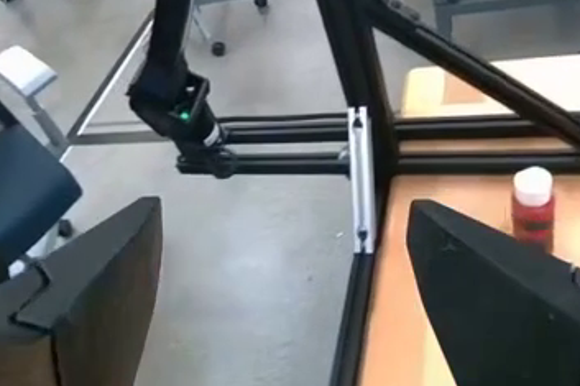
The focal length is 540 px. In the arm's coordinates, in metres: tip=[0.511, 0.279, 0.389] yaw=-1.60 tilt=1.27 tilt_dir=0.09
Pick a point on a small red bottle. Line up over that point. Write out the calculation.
Small red bottle: pixel (533, 181)
Where the gripper would land: below the picture
Error right in the picture ~ 0.134 m
Error up in the picture ~ 0.238 m
Picture right, in the arm's axes = (cos(yaw), sin(yaw)) = (cos(-1.60), sin(-1.60)) = (-0.029, -1.000)
Picture up, in the arm's axes = (-sin(yaw), cos(yaw)) = (1.000, -0.029)
Move = error right * picture right + error up * picture up = 0.134 * (-0.029, -1.000) + 0.238 * (1.000, -0.029) = (0.234, -0.141) m
Goal = tip + move = (0.511, 0.279) + (0.234, -0.141) = (0.745, 0.138) m
Length of the move = sqrt(0.234**2 + (-0.141)**2) = 0.273 m
Lined up before the move (within 0.02 m)? 0.273 >= 0.02, so no
